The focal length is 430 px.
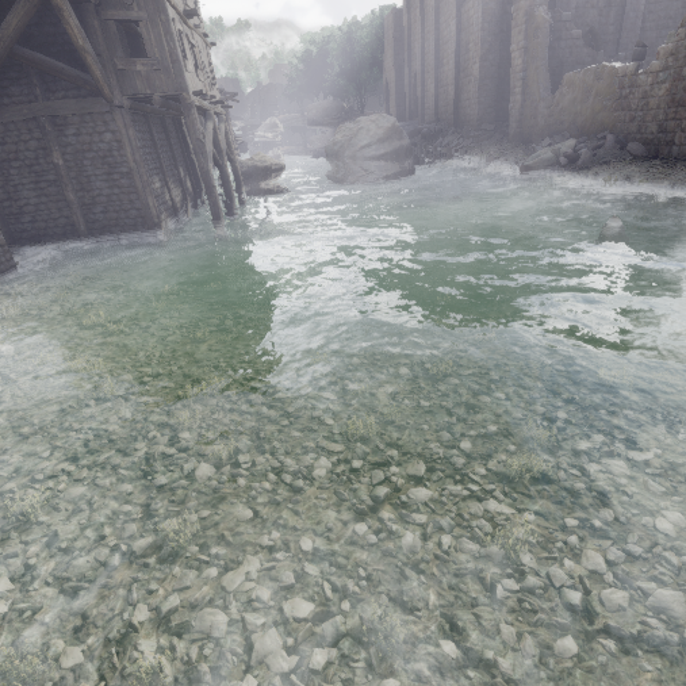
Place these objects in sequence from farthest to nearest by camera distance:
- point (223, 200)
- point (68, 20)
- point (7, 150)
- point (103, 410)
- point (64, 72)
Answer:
point (223, 200) → point (7, 150) → point (64, 72) → point (68, 20) → point (103, 410)

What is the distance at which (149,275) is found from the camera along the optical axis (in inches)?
488

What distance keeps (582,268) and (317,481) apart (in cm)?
882

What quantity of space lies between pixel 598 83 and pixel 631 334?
715 inches

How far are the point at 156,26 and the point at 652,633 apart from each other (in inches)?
728

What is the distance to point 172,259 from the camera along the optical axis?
46.3 feet

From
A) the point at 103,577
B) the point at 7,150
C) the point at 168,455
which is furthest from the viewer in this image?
the point at 7,150

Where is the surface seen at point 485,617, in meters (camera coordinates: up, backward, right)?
(-2.15, -3.26, 1.11)

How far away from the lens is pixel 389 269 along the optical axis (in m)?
11.7

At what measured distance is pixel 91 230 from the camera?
16197mm

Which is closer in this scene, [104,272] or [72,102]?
[104,272]

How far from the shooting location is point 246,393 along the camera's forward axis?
6.47 m

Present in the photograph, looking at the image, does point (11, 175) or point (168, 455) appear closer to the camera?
point (168, 455)

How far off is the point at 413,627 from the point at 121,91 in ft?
57.2

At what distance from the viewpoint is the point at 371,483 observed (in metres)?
4.64

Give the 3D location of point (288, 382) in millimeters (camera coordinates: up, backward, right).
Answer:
(-624, -6711, -846)

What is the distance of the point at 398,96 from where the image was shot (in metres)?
52.1

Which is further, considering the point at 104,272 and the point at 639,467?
the point at 104,272

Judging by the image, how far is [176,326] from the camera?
29.6 feet

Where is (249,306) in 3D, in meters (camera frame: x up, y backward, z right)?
(0.79, -9.73, -2.09)

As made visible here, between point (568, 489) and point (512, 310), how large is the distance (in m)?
4.75

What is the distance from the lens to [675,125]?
54.3ft

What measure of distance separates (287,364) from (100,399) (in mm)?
2879
